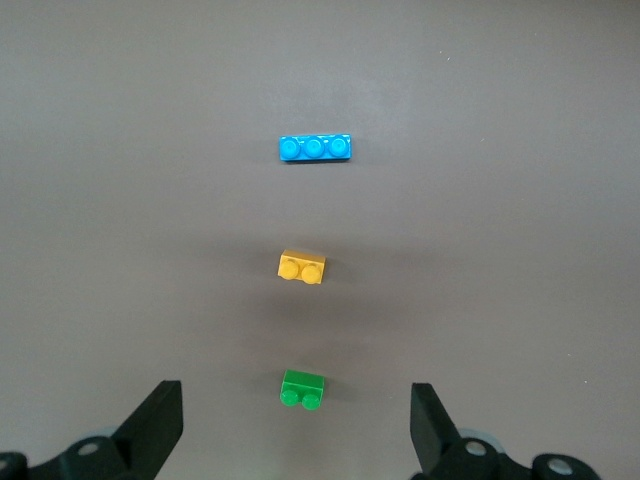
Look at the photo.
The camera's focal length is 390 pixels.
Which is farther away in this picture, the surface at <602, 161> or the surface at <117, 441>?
surface at <602, 161>

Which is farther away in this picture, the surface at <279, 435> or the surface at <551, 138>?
surface at <279, 435>

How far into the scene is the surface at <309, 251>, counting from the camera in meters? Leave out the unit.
0.578

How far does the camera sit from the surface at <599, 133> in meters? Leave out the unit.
0.531

